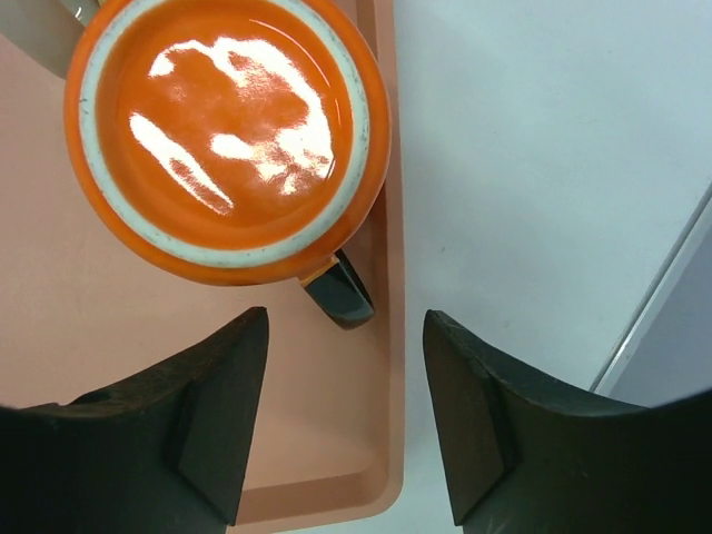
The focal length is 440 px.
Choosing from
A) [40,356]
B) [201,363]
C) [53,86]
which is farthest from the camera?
[40,356]

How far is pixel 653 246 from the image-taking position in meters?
0.237

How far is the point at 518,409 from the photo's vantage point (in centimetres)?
6.7

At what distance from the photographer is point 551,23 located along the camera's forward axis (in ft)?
0.666

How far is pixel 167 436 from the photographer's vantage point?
2.67 inches

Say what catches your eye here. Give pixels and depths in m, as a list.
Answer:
- orange mug (228, 134): 0.107 m
- pink tray (134, 323): 0.201 m

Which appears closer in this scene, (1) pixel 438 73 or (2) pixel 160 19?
(2) pixel 160 19

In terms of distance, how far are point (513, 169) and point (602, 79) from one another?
0.061m

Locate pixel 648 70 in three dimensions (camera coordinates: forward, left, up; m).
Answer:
(0.215, -0.146, 0.097)

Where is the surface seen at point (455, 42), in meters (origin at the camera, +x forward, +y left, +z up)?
(0.200, -0.047, 0.103)

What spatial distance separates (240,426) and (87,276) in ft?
0.416

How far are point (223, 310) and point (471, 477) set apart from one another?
14.3cm

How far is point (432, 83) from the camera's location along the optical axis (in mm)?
203

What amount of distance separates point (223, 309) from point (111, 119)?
115mm

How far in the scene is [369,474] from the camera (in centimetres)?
22.0

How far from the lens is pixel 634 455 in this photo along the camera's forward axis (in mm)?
45

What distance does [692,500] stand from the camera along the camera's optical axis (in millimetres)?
38

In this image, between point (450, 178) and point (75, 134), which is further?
point (450, 178)
